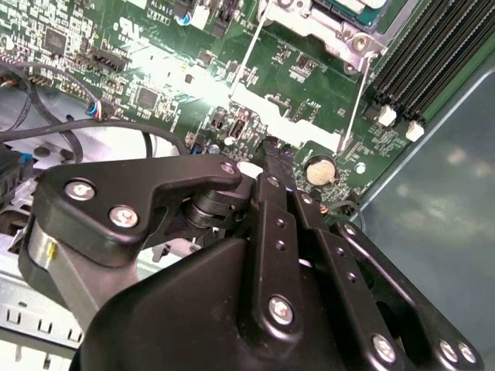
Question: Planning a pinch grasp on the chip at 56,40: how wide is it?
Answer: Roughly 1.2cm.

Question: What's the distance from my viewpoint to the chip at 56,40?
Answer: About 17.5cm.

